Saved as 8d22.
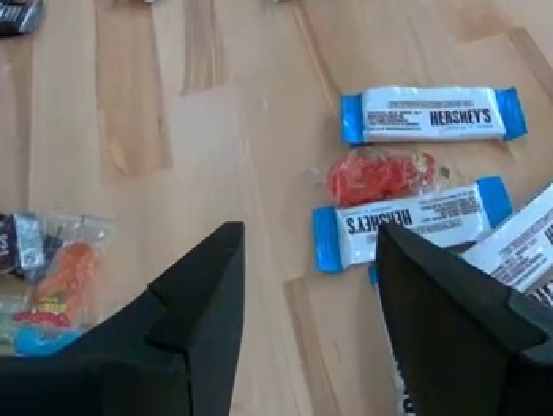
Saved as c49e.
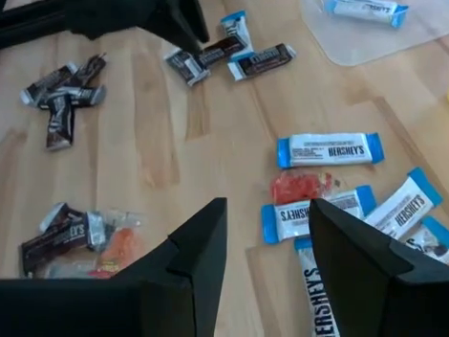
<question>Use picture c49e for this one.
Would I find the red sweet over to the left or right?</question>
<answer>Right.</answer>
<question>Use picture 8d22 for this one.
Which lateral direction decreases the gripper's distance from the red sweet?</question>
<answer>Right.</answer>
